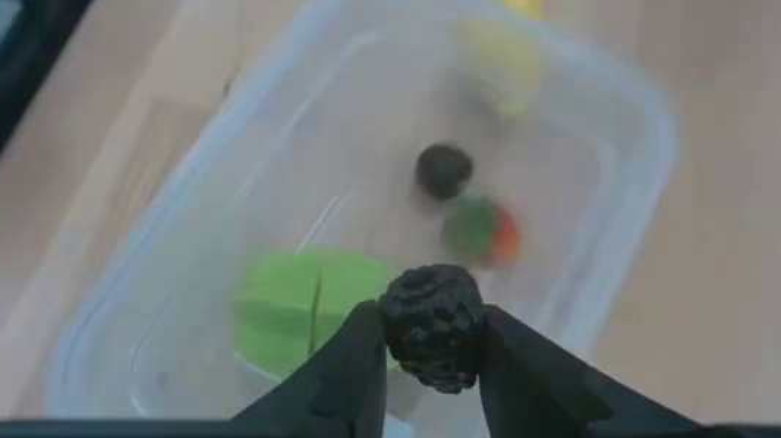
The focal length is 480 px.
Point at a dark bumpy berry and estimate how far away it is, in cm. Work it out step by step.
Pixel: (432, 315)
Opposite edges: (423, 267), (453, 392)
Span in the image = sqrt((453 - 423)^2 + (392 - 267)^2) = 129 px
Physical span: about 2.7 cm
Distance from the camera = focal length * physical span / span in the image = 480 * 2.7 / 129 = 10.0 cm
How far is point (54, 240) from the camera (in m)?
0.216
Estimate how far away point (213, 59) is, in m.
0.242
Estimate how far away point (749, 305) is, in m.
0.211
